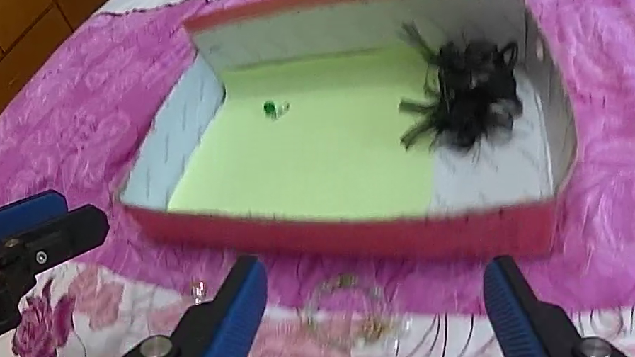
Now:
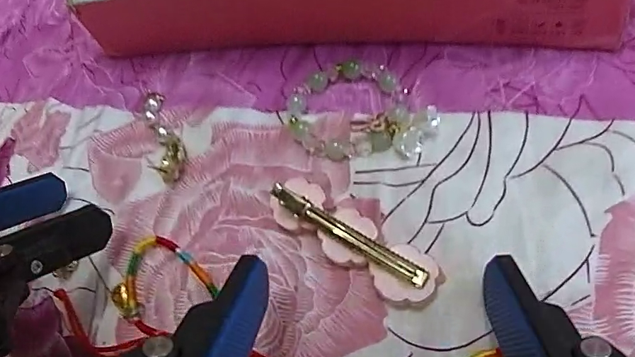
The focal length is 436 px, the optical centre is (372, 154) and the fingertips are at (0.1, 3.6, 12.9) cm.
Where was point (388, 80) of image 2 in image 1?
[375, 292]
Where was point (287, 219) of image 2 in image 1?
out of view
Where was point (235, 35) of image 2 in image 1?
[259, 245]
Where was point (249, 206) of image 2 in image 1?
out of view
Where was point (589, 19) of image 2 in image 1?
[521, 242]
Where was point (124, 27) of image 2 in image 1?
[168, 229]
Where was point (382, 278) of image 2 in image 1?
out of view
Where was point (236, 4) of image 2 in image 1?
[260, 234]
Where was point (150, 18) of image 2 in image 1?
[190, 228]
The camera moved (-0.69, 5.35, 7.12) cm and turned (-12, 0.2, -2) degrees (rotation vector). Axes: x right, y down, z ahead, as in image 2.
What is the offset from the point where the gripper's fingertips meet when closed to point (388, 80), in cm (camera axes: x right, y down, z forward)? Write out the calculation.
Match in image 1: (375, 292)
Lens distortion: small
Corrected for the turn = (375, 292) rotated by (12, -0.2, 2) degrees = (370, 196)
Disparity in y = 196 - 80 = 116 px
Pixels from centre = 196 - 154 = 42 px
Depth = (focal length * move down - pixels from centre * move ahead) / disparity = (436 * 5.35 - 42 * 7.12) / 116 = (2332.6 - 299.04) / 116 = 2033.56 / 116 = 17.5 cm
Right of the camera = (x - centre x) * depth / focal length = (388 - 372) * 17.5 / 436 = 0.6 cm
Down from the camera = (y - centre y) * depth / focal length = (80 - 154) * 17.5 / 436 = -3.0 cm
Offset = (right, down, depth) - fingertips = (0.6, -3.0, 17.5) - (0.1, 3.6, 12.9) = (0.5, -6.6, 4.6) cm
Is that point where the fingertips would close? no
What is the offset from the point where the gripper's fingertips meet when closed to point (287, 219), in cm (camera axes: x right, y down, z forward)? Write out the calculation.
Match in image 1: out of view, so can't triangulate
Depth by eye ≈ 14.8 cm
Right of the camera = (x - centre x) * depth / focal length = (287 - 372) * 14.8 / 436 = -2.9 cm
Down from the camera = (y - centre y) * depth / focal length = (219 - 154) * 14.8 / 436 = 2.2 cm
Offset = (right, down, depth) - fingertips = (-2.9, 2.2, 14.8) - (0.1, 3.6, 12.9) = (-3.0, -1.4, 1.9) cm
Is that point where the fingertips would close? no
